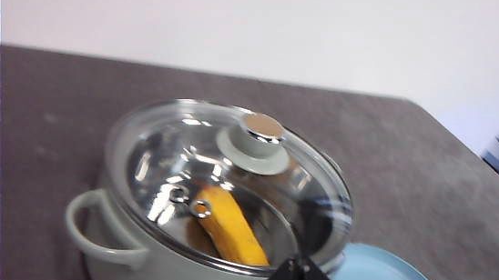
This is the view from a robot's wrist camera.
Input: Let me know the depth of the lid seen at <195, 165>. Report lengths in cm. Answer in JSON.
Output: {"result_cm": 45.8}
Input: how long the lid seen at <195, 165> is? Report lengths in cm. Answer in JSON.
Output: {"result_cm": 22.9}
